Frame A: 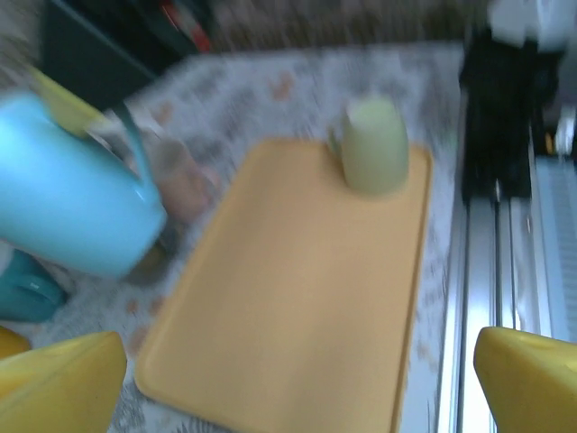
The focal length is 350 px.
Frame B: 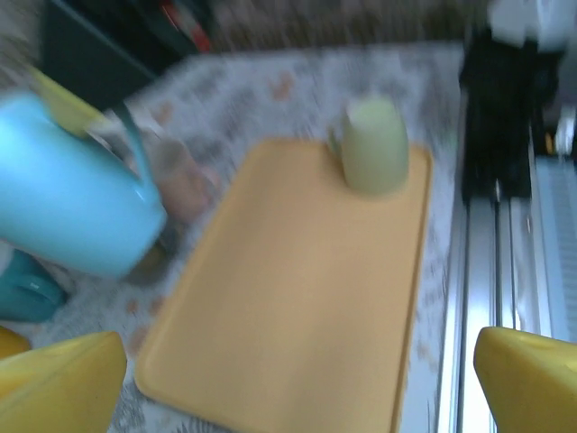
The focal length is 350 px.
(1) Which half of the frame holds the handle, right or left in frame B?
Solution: Left
